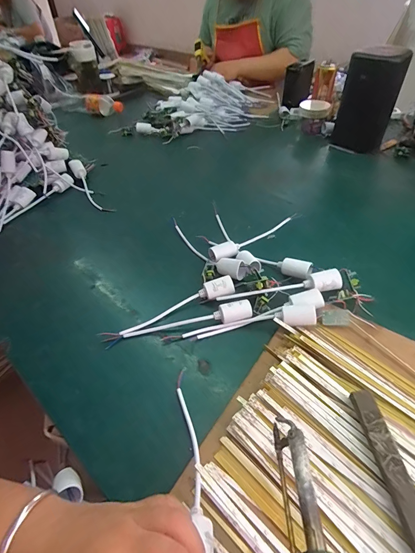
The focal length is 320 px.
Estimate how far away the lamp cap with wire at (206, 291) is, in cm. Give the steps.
Opposite edges: (101, 336), (233, 282)
Actual span: about 21.0 cm
Apparent span = sqrt((233 - 101)^2 + (336 - 282)^2) = 143 px
Depth = focal length * actual span / apparent span = 320 * 21.0 / 143 = 47.0 cm
